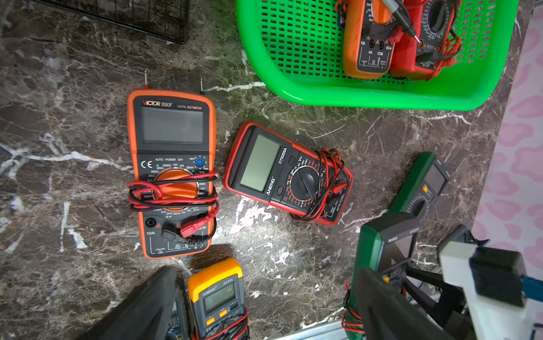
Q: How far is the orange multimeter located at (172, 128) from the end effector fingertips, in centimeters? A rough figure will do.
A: 16 cm
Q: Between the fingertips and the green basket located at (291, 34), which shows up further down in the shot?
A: The fingertips
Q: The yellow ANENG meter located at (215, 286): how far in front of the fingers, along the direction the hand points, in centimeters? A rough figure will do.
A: 9 cm
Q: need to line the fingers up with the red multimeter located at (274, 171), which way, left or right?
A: Right
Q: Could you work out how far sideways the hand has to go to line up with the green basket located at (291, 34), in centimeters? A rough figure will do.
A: 3 cm to the right
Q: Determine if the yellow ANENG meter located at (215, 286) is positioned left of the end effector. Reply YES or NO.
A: YES
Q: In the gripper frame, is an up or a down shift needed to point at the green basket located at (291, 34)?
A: Up
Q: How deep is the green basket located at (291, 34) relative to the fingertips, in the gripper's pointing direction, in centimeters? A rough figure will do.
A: 23 cm
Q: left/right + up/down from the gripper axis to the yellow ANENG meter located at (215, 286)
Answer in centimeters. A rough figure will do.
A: 6 cm to the left, 14 cm down
